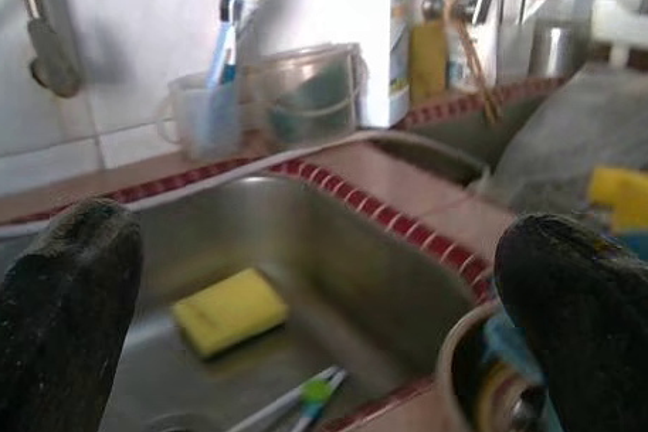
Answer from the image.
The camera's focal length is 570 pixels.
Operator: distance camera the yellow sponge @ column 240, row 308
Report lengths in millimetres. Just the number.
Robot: 556
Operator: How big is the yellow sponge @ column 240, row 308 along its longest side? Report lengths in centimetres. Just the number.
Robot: 9.5
